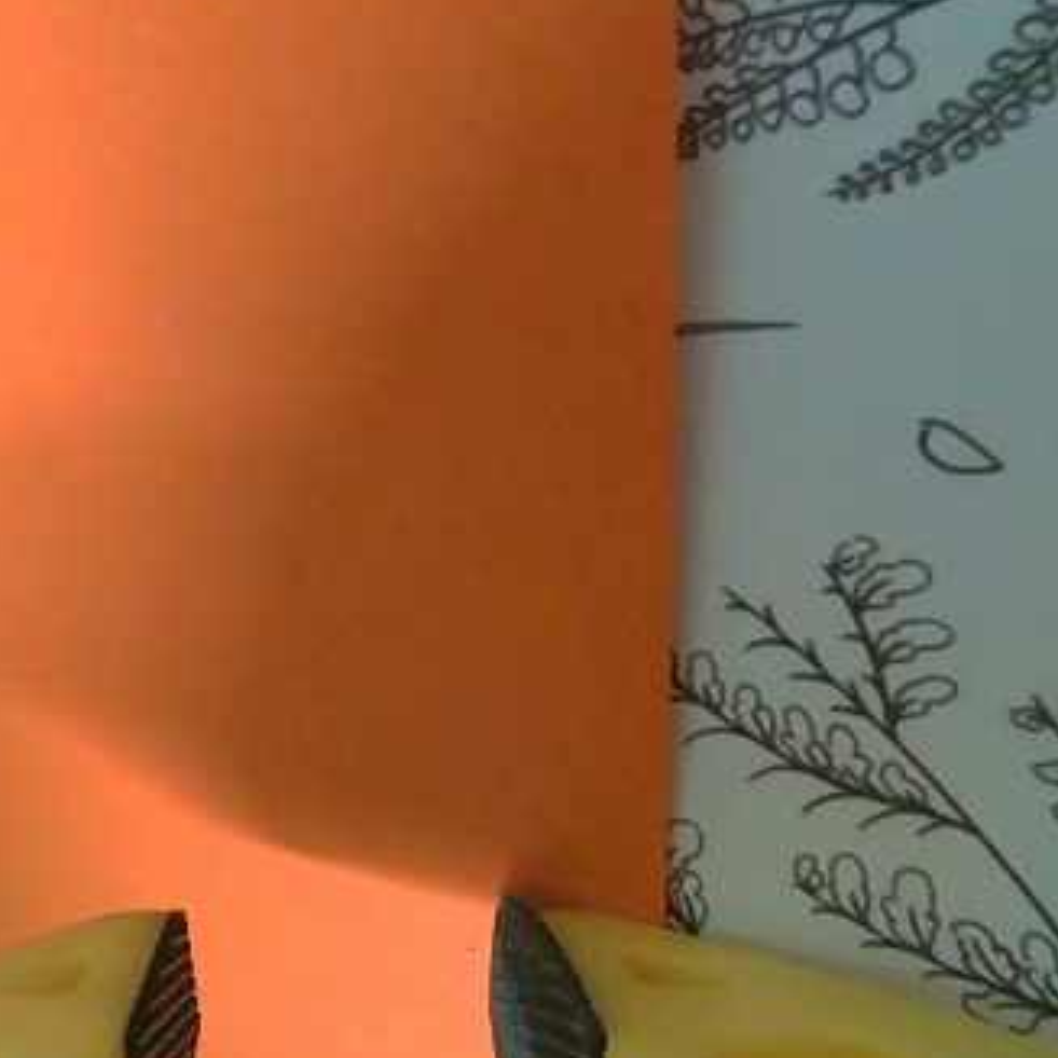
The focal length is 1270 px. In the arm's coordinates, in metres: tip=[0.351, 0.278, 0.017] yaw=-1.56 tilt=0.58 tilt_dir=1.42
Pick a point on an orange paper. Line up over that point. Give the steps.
Orange paper: at (176, 221)
Where the gripper would land: (399, 920)
Gap right in the image ≈ -0.016 m
Gap up in the image ≈ 0.052 m
Image right, in the arm's axes = (cos(yaw), sin(yaw)) = (cos(-1.56), sin(-1.56)) = (0.011, -1.000)
Image up, in the arm's axes = (-sin(yaw), cos(yaw)) = (1.000, 0.011)
Move = gap right × image right + gap up × image up = -0.016 × (0.011, -1.000) + 0.052 × (1.000, 0.011) = (0.052, 0.017) m
Target = tip + move = (0.351, 0.278) + (0.052, 0.017) = (0.403, 0.295) m
Distance to move = √(0.052² + 0.017²) = 0.055 m
Lined up before the move (within 0.02 m)? 0.055 ≥ 0.02, so no
